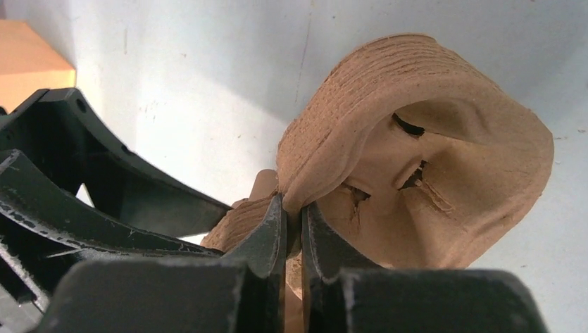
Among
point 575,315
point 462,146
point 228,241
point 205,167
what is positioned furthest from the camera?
point 205,167

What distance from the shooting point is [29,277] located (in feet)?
0.362

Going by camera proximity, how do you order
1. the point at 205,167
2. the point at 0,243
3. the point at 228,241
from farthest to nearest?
the point at 205,167, the point at 228,241, the point at 0,243

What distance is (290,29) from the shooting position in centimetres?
22.1

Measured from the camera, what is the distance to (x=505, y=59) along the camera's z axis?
6.46 inches

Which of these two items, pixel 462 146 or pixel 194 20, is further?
pixel 194 20

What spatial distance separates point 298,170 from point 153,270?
0.094 metres

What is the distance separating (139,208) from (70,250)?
0.216ft

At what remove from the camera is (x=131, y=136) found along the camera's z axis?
0.363 m

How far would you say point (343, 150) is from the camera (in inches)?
4.53

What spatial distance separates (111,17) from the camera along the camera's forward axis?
12.35 inches

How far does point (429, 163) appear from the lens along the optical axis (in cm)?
16.5

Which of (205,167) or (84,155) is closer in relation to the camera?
(84,155)

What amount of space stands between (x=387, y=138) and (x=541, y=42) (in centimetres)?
9.2

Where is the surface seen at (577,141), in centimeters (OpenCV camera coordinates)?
(15.3, -1.3, 16.0)

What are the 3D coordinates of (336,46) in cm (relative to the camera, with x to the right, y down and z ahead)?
(2.9, -8.3, 20.8)

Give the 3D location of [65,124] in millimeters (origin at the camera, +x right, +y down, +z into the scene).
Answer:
(-113, -21, 151)

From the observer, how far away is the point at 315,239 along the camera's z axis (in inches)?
3.56

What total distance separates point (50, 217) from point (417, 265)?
0.164 metres

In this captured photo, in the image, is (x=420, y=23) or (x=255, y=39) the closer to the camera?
(x=420, y=23)

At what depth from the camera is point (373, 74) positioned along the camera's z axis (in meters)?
0.113

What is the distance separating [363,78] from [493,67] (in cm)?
10.4

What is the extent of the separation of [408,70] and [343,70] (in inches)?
1.12
